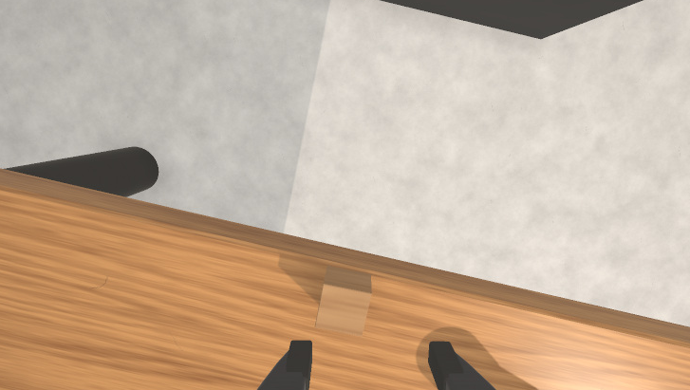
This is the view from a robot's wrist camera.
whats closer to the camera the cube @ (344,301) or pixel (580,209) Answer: It looks like the cube @ (344,301) is nearer.
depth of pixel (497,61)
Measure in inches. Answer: I'd say 30.0 inches.
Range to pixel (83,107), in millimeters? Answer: It's 812 millimeters away.
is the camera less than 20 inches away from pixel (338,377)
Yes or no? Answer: Yes
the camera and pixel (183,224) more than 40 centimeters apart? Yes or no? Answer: No
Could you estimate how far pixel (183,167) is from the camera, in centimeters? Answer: That's 82.9 centimeters.
